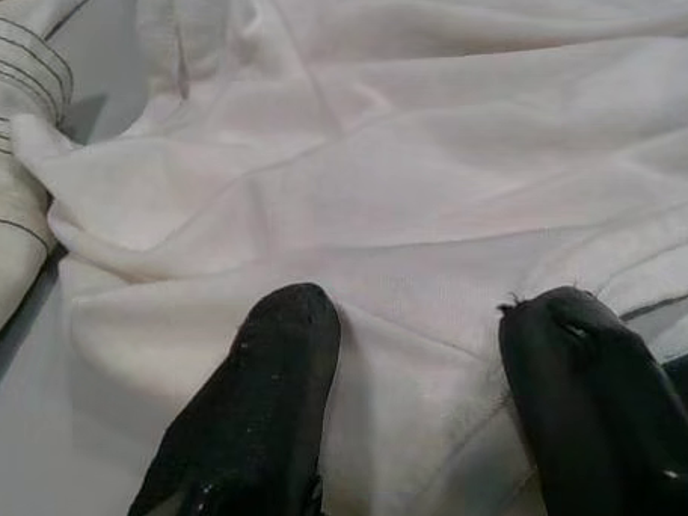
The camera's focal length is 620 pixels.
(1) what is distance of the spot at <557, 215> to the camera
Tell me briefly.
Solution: The distance between the lens and the spot at <557, 215> is 0.130 m.
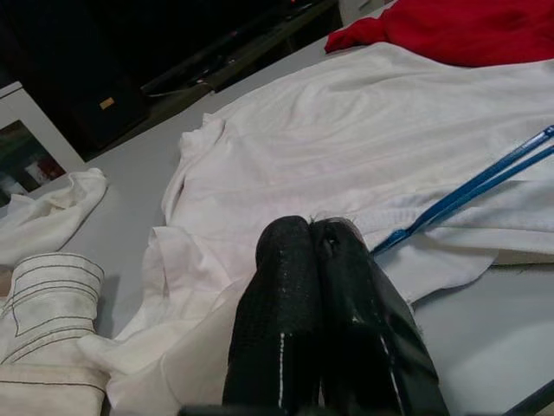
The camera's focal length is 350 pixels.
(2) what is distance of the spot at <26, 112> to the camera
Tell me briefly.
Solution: The distance between the lens and the spot at <26, 112> is 0.992 m.
